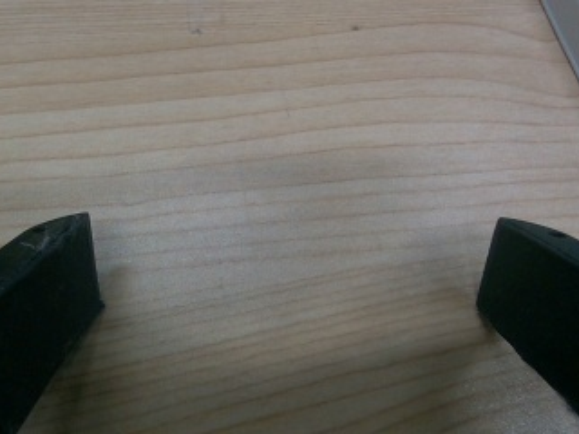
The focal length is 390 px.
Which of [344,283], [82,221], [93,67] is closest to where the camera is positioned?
[82,221]

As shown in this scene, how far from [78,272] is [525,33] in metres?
0.161

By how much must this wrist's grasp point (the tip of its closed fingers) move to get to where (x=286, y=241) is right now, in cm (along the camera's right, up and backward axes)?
(0.1, 0.1, 1.0)

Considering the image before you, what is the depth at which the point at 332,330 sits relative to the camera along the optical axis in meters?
0.096

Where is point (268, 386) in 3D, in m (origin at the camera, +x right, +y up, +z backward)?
(-0.005, -0.039, -0.089)

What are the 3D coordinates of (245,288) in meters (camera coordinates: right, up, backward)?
(-0.011, -0.018, -0.098)

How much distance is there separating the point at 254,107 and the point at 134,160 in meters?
0.040

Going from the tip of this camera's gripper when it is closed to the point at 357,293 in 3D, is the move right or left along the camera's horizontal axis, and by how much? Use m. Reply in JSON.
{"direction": "right", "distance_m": 0.018}

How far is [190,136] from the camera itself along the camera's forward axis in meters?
0.115

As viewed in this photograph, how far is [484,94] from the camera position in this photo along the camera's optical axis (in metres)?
0.131

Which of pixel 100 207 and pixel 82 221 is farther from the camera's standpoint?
pixel 100 207

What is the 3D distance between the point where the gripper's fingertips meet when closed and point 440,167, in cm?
5.0

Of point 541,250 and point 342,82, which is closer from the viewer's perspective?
point 541,250

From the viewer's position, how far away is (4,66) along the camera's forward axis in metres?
0.121

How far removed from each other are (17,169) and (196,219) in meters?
0.055

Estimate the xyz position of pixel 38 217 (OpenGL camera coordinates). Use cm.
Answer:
(-6.8, 0.0, -10.0)

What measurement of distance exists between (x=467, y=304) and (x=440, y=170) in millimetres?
39

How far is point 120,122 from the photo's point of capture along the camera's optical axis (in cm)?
11.5

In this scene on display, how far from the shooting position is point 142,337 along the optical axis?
0.091 metres

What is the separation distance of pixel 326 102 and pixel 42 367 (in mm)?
102

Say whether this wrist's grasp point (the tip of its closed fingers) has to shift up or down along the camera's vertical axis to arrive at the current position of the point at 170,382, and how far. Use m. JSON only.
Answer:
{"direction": "down", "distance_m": 0.030}

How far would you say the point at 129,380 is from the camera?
0.086 m

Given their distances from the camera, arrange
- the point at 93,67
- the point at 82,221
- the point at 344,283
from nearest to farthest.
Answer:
1. the point at 82,221
2. the point at 344,283
3. the point at 93,67

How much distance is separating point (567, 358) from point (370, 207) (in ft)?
0.177

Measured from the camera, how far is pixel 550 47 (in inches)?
5.61

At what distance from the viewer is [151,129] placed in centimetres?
11.5

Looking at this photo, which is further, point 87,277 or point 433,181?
point 433,181
